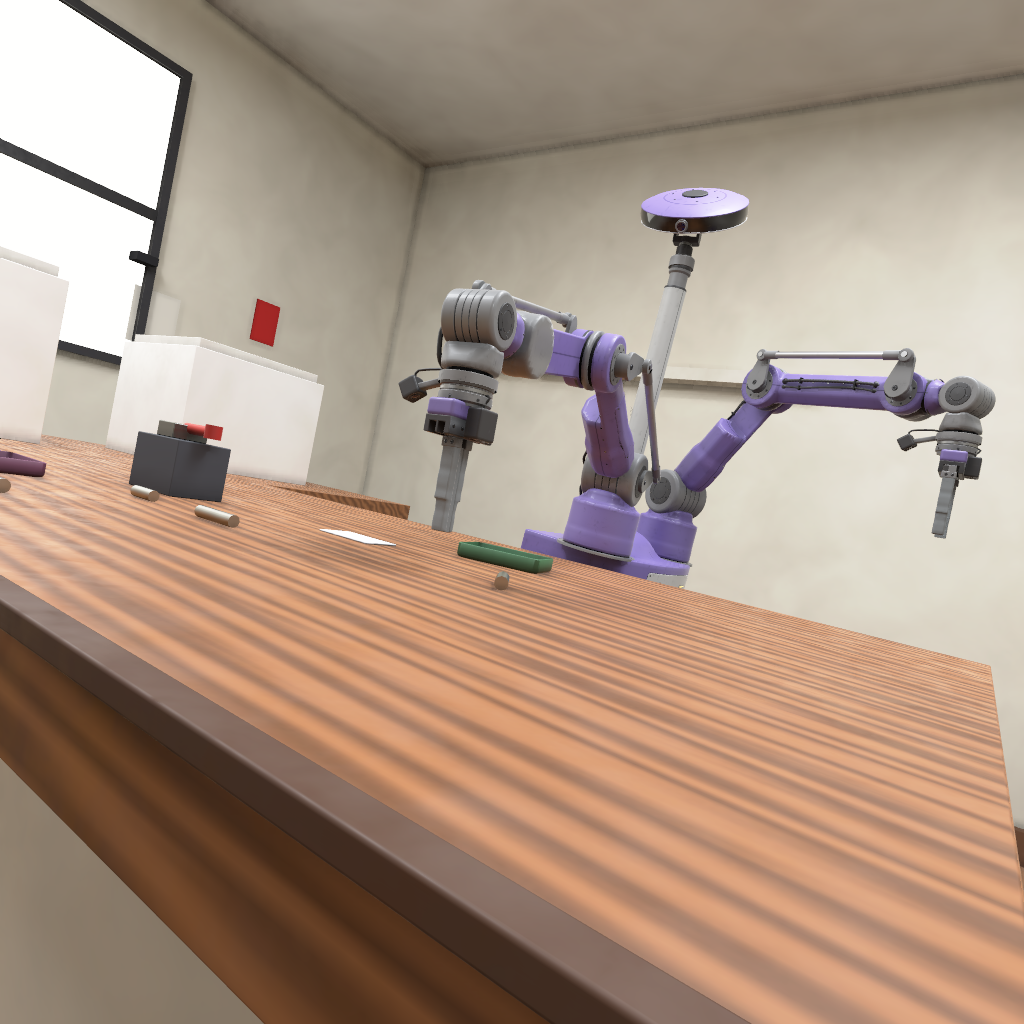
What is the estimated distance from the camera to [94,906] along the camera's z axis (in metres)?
0.43

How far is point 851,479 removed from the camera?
9.813ft

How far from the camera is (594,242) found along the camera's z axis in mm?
3851

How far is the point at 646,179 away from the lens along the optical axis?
370.3 cm

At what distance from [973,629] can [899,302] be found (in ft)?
4.60

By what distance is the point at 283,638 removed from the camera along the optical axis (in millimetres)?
382

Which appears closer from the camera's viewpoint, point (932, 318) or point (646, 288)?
point (932, 318)

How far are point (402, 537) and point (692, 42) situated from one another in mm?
2936

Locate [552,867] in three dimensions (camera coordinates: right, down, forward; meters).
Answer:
(0.012, 0.102, 0.197)

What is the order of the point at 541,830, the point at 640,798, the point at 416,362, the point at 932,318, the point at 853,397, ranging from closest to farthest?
the point at 541,830 < the point at 640,798 < the point at 853,397 < the point at 932,318 < the point at 416,362

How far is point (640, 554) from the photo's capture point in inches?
60.27

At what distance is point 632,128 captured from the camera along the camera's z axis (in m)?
3.71

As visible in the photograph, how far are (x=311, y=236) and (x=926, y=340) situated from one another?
329.4 cm

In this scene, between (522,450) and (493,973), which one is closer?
(493,973)

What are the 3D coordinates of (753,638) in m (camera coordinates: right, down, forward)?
(0.271, 0.142, 0.766)

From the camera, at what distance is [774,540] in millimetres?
3149

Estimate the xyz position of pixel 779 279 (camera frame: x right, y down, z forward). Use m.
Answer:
(1.274, -1.108, 3.249)

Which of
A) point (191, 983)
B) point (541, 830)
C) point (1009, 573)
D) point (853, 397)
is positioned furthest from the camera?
point (1009, 573)

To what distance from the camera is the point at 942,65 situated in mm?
2818

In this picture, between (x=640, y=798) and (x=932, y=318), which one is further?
(x=932, y=318)

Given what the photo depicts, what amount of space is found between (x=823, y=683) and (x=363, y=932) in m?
0.48

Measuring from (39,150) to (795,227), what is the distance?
3.38m

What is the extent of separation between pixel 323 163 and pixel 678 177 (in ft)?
6.76
